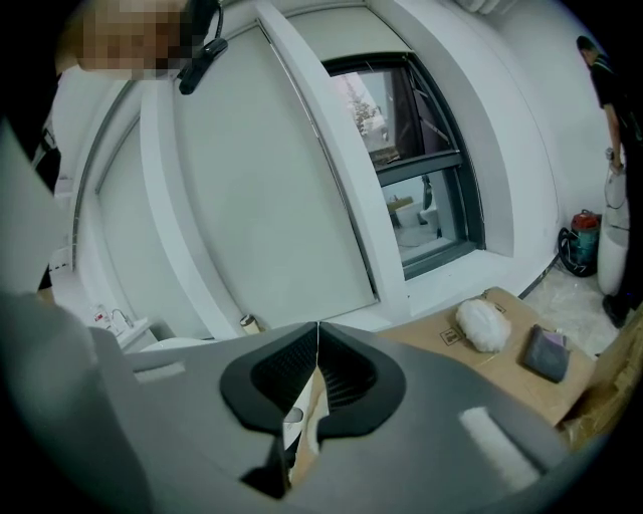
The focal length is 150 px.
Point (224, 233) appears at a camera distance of 734 millimetres.
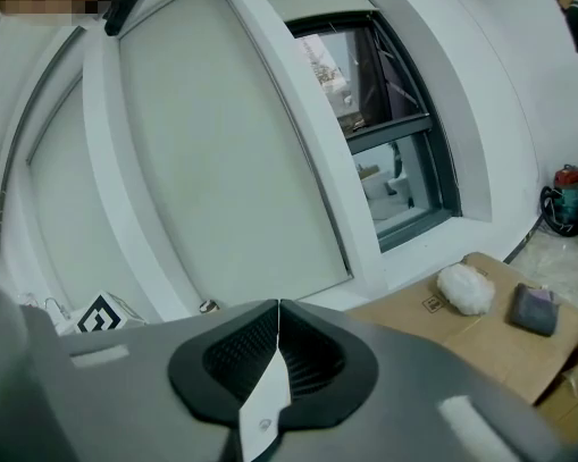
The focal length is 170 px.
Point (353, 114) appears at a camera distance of 1402 millimetres.
